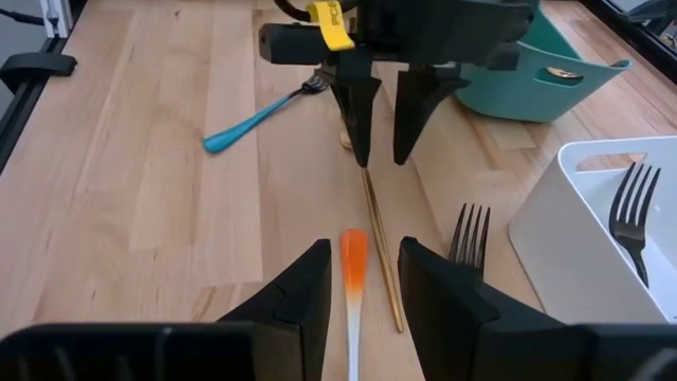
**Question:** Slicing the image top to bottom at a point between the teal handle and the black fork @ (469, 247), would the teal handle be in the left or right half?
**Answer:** left

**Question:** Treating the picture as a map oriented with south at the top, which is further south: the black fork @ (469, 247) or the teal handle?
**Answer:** the teal handle

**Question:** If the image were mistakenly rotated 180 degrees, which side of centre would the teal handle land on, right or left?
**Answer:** right

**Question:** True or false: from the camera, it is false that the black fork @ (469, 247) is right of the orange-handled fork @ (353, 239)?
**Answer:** false

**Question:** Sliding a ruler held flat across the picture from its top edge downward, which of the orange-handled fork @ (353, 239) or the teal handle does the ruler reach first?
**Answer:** the teal handle

